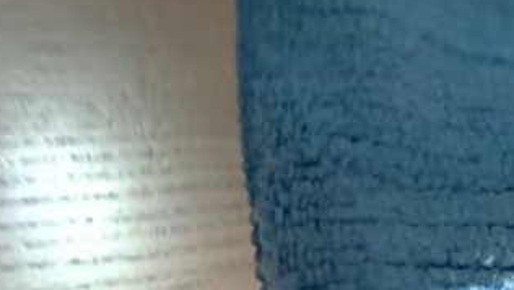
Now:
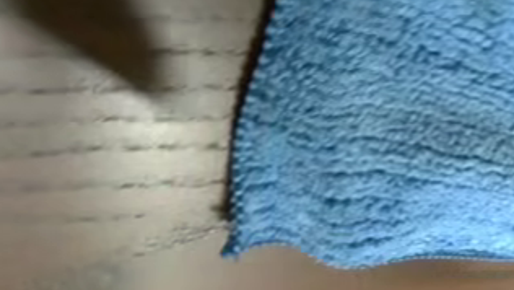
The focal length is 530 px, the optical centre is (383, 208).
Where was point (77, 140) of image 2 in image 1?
out of view
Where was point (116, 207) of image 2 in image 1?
out of view
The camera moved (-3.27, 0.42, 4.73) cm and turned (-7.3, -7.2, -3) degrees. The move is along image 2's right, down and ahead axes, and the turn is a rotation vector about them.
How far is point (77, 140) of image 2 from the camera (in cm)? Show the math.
Match in image 1: out of view, so can't triangulate
Depth by eye ≈ 10.1 cm
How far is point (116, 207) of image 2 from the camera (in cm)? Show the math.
Match in image 1: out of view, so can't triangulate
Depth by eye ≈ 11.5 cm
